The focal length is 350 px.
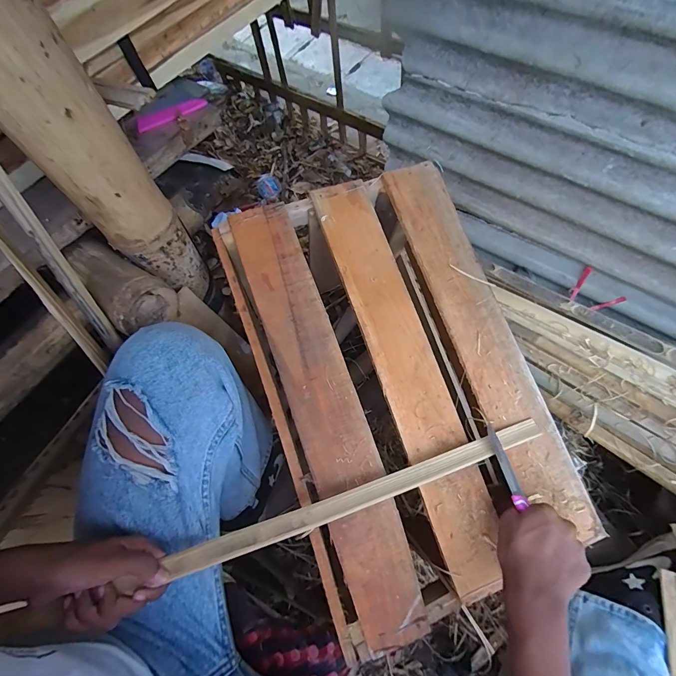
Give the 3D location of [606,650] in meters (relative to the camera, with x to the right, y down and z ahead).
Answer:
(0.338, 0.393, 0.442)

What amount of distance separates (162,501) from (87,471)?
8.1 centimetres

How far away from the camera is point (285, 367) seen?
46.3 centimetres

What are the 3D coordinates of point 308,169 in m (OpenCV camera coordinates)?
(-0.102, -0.578, 1.202)

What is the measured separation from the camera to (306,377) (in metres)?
0.46

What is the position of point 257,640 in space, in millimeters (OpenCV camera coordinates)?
(-113, 424, 493)

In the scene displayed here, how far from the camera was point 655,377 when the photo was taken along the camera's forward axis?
2.116 feet

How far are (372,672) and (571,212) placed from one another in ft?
3.26

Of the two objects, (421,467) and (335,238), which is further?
(335,238)

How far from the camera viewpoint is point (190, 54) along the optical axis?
0.55 meters

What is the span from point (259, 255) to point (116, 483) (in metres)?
0.32

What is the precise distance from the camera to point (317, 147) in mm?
1223

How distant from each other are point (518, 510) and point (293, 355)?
0.33 meters

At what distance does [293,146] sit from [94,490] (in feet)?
3.98

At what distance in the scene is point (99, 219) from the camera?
0.38 m

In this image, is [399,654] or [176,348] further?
[399,654]

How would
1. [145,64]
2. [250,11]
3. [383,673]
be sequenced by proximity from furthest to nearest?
1. [383,673]
2. [250,11]
3. [145,64]

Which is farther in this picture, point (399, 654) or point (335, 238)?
point (399, 654)

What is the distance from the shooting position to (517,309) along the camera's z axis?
0.77 m

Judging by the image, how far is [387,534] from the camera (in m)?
0.43

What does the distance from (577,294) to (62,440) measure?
1.00m

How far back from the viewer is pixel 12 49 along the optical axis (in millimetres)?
242

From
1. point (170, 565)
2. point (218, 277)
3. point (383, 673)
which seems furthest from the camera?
point (218, 277)
